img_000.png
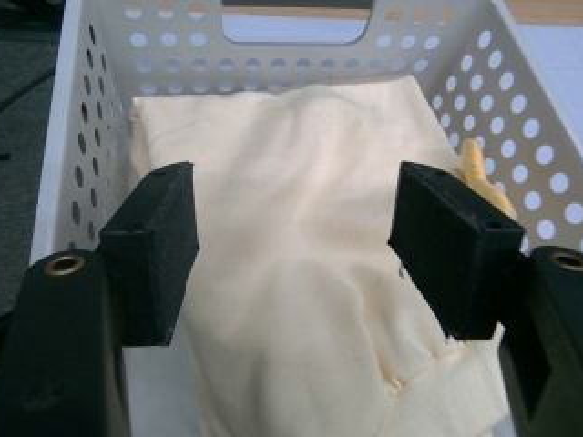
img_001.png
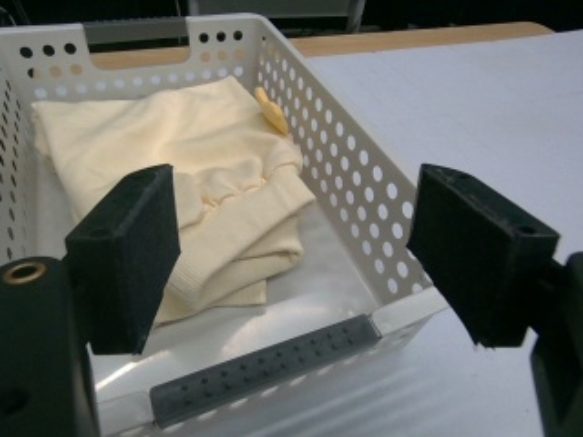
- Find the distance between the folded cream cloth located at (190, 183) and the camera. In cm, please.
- The camera sees the folded cream cloth located at (190, 183) at a depth of 22.4 centimetres.
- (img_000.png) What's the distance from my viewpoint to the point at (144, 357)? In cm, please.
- As far as I can tell, the point at (144, 357) is 17.7 centimetres from the camera.
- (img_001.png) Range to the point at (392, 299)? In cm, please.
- Measured from the camera, the point at (392, 299) is 23.2 centimetres away.
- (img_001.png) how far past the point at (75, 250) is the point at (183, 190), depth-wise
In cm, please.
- The point at (183, 190) is more remote from the camera than the point at (75, 250) by 14.5 centimetres.
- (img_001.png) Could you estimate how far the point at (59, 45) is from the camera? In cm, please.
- Relative to the camera, the point at (59, 45) sits at a depth of 28.2 centimetres.
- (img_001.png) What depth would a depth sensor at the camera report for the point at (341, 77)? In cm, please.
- Looking through the camera, the point at (341, 77) is about 45.1 centimetres away.
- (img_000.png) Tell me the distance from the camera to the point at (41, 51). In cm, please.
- The estimated depth of the point at (41, 51) from the camera is 104.3 centimetres.
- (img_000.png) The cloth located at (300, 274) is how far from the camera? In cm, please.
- The cloth located at (300, 274) has a depth from the camera of 16.5 centimetres.
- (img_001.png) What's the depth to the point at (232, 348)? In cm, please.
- The distance from the camera to the point at (232, 348) is 21.3 centimetres.
